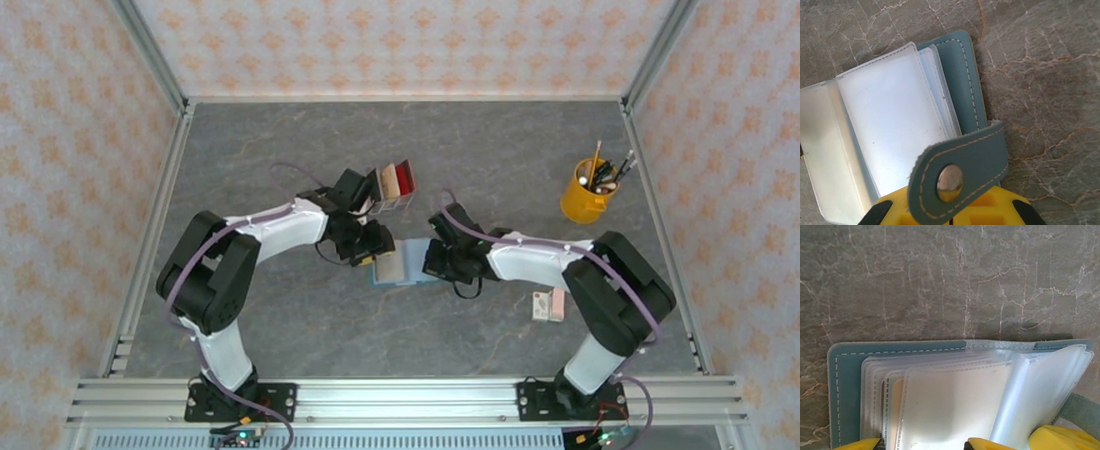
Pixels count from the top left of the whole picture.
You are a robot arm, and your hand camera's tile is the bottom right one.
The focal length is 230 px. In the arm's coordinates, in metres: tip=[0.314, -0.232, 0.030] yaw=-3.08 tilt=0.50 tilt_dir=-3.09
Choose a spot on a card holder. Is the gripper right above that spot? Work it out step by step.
Card holder: pixel (843, 392)
Spot straight below the gripper: (919, 442)
Gap right in the image ≈ -0.026 m
Gap up in the image ≈ 0.025 m
Image right, in the arm's axes = (cos(yaw), sin(yaw)) = (cos(-3.08), sin(-3.08)) = (-0.998, -0.062)
Image up, in the arm's axes = (-sin(yaw), cos(yaw)) = (0.062, -0.998)
Move = gap right × image right + gap up × image up = -0.026 × (-0.998, -0.062) + 0.025 × (0.062, -0.998) = (0.027, -0.023) m
Goal = tip + move = (0.314, -0.232) + (0.027, -0.023) = (0.341, -0.255) m
Distance to move = √(0.027² + (-0.023)²) = 0.035 m
Lined up (within 0.02 m)? 0.035 ≥ 0.02, so no
